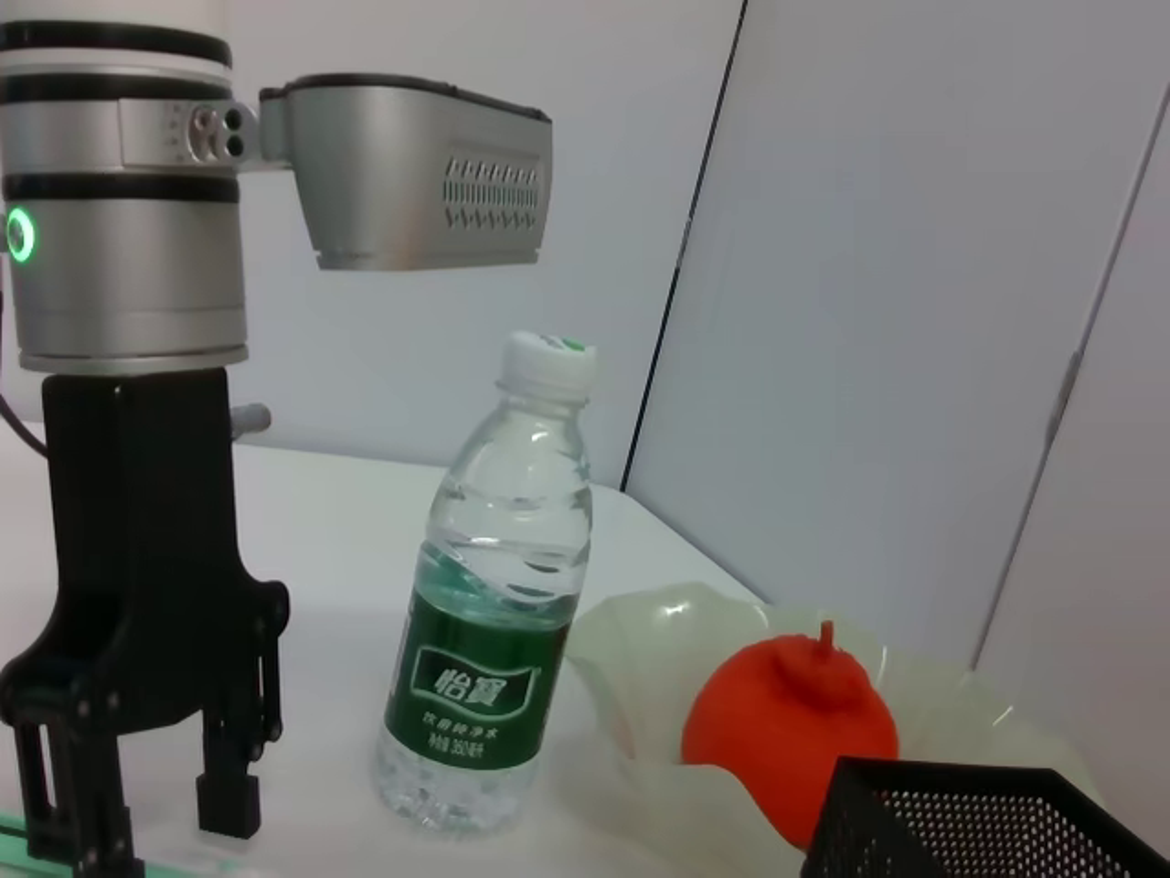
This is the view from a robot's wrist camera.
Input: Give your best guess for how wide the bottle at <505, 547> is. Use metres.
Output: ~0.058 meters.
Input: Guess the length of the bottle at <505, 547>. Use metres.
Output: ~0.179 meters.
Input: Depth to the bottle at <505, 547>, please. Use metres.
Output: ~0.376 meters.
